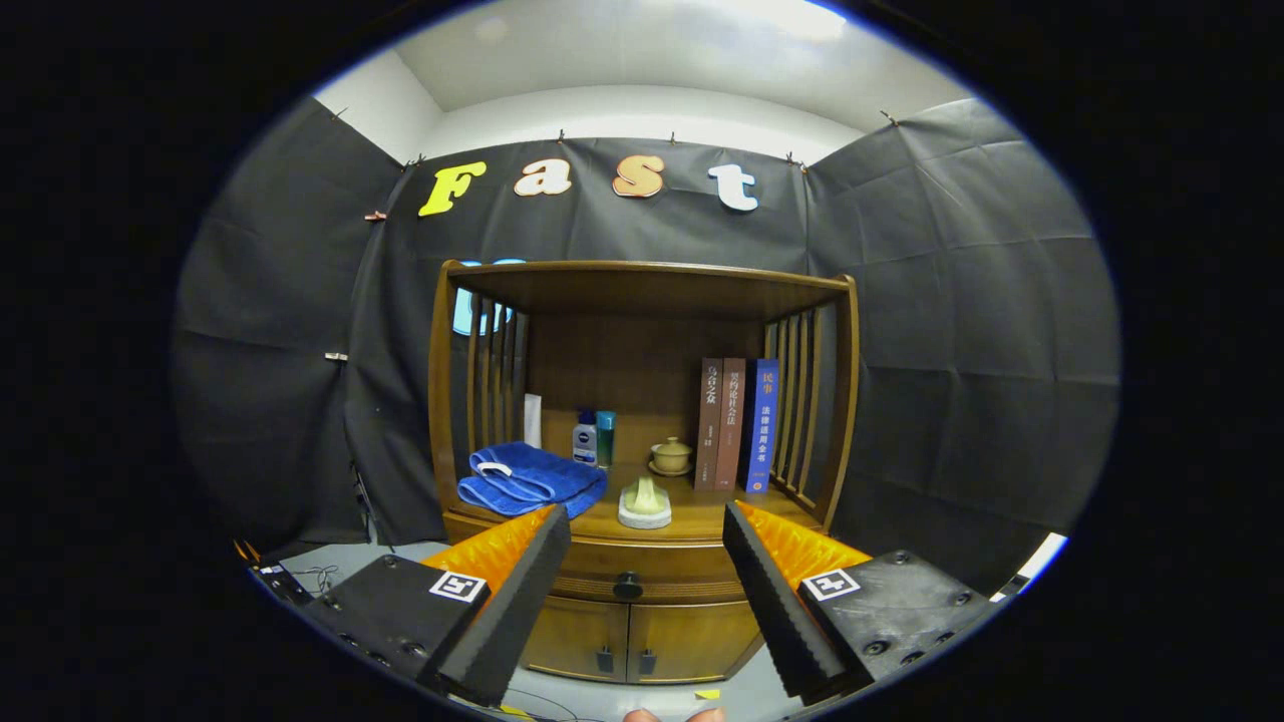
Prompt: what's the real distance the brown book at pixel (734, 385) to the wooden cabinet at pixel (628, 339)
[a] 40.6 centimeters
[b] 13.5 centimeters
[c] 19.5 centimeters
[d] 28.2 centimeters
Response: d

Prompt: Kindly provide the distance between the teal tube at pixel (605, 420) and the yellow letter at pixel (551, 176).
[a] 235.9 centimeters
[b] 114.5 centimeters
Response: b

